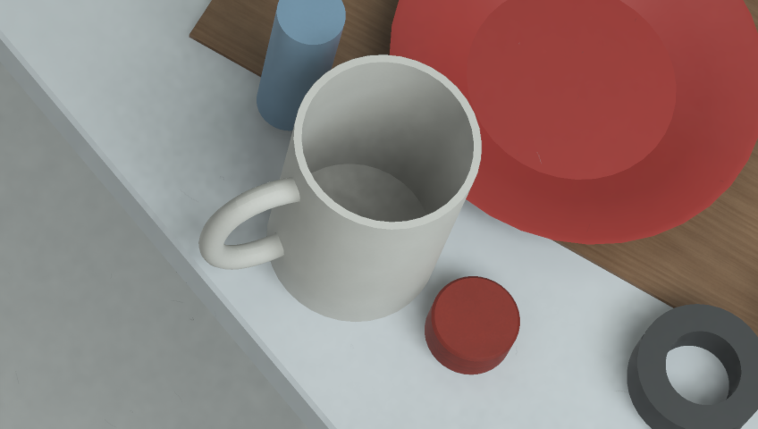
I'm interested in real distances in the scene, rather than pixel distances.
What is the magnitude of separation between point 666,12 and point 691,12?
11 mm

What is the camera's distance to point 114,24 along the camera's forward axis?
108.7 cm

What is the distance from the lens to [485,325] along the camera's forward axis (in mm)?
1038

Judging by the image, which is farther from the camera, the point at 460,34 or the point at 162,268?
the point at 162,268

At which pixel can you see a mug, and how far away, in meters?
(372,168), 1.074 meters

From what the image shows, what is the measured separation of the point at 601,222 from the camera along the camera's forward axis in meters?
1.06

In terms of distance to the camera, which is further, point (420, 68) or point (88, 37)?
point (88, 37)

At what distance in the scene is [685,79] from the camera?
110.6 cm

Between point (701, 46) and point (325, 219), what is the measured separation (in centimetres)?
22.8

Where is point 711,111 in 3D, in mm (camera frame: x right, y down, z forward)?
(144, -45, 1096)

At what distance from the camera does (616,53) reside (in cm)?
110.8

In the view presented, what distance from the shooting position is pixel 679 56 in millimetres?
1109

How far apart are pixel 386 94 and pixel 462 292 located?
0.09 metres

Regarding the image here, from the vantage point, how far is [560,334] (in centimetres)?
106.3

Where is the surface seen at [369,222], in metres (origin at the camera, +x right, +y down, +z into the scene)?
(-0.004, 0.003, 0.954)

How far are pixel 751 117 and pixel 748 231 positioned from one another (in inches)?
1.92

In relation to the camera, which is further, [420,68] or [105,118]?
[105,118]

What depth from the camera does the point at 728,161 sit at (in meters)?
1.08
